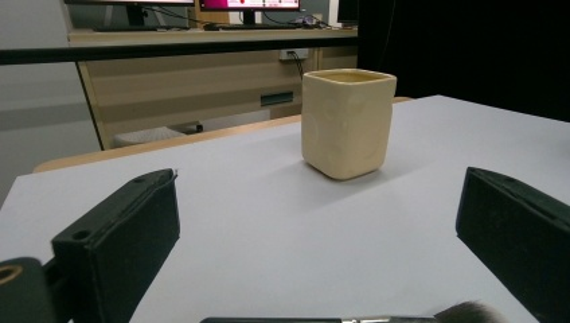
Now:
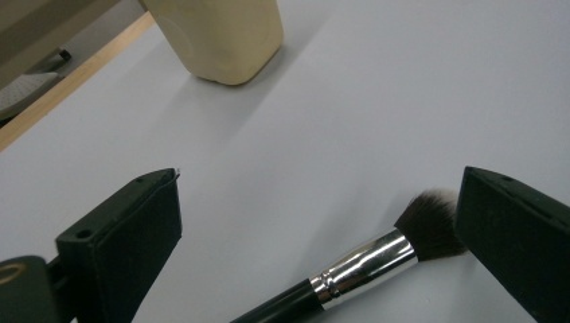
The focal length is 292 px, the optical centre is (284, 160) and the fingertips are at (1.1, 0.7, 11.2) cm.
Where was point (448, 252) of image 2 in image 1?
out of view
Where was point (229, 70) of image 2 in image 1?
[333, 165]
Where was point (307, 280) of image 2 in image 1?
[338, 319]
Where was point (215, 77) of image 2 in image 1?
[321, 166]
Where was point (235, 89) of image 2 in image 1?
[331, 181]
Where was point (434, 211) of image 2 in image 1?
[472, 314]
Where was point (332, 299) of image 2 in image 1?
out of view
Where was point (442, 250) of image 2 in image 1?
out of view
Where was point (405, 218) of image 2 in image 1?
[445, 314]
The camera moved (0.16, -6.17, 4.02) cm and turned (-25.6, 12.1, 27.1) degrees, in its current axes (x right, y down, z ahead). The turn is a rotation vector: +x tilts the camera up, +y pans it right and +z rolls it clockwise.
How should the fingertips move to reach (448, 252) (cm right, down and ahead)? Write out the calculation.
Match in image 1: out of view, so can't triangulate
Estimated depth ~ 13.2 cm
Right of the camera = (x - centre x) * depth / focal length = (448 - 284) * 13.2 / 292 = 7.4 cm
Down from the camera = (y - centre y) * depth / focal length = (252 - 160) * 13.2 / 292 = 4.2 cm
Offset = (right, down, depth) - fingertips = (7.4, 4.2, 13.2) - (1.1, 0.7, 11.2) = (6.3, 3.5, 2.0) cm
Between the fingers? no
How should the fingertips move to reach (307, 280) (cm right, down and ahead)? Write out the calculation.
Match in image 1: (338, 319)
Lens distortion: small
Corrected for the turn = (338, 319) rotated by (25.6, -12.1, -27.1) degrees = (304, 155)
Disparity in y = 155 - 280 = -125 px
Pixels from centre = 155 - 160 = -5 px
Depth = (focal length * move down - pixels from centre * move ahead) / disparity = (292 * (-6.17) - (-5) * 4.02) / (-125) = (-1801.64 - (-20.1)) / (-125) = -1781.54 / (-125) = 14.3 cm
Right of the camera = (x - centre x) * depth / focal length = (307 - 284) * 14.3 / 292 = 1.1 cm
Down from the camera = (y - centre y) * depth / focal length = (280 - 160) * 14.3 / 292 = 5.9 cm
Offset = (right, down, depth) - fingertips = (1.1, 5.9, 14.3) - (1.1, 0.7, 11.2) = (0.0, 5.2, 3.1) cm
Between the fingers? no
